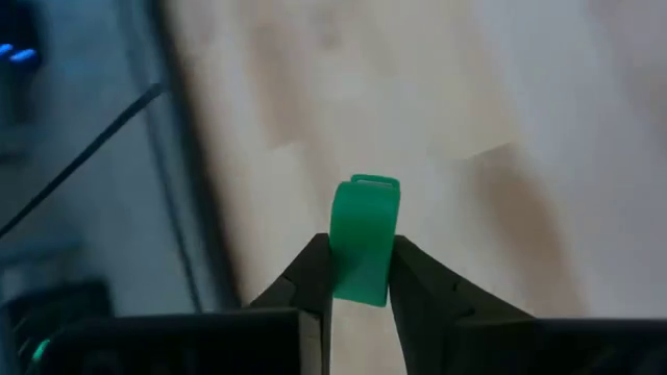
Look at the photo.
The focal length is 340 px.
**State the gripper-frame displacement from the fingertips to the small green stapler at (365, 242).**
0.2 cm to the left, 1.1 cm up, 1.5 cm back.

